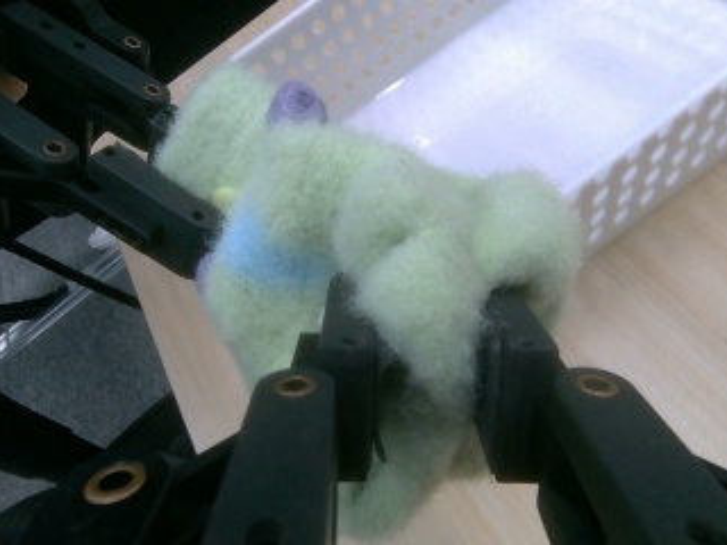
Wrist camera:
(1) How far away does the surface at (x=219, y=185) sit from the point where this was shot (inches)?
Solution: 4.5
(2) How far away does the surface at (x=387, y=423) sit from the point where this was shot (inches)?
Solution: 3.3
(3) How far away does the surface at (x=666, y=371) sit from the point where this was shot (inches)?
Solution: 8.2
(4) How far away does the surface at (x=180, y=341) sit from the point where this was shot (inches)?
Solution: 12.3
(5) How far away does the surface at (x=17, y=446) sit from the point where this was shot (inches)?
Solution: 18.1
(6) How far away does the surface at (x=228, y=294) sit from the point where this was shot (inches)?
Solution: 3.6
